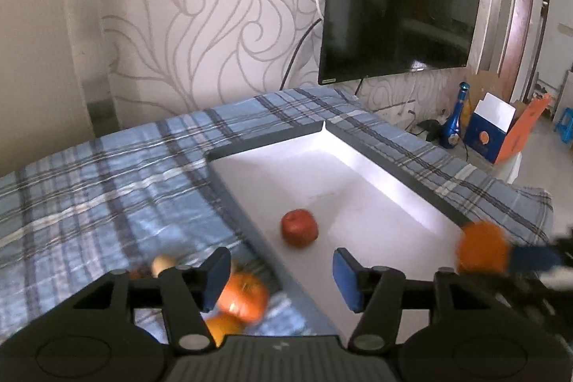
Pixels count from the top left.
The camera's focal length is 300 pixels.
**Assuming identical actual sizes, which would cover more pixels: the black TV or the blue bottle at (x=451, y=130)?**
the black TV

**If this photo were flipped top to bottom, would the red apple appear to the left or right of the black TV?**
left

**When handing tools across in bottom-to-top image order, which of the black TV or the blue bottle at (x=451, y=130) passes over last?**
the black TV

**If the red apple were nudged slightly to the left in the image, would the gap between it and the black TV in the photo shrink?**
no

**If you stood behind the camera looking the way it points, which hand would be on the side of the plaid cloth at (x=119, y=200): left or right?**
left

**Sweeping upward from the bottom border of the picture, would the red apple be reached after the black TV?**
no

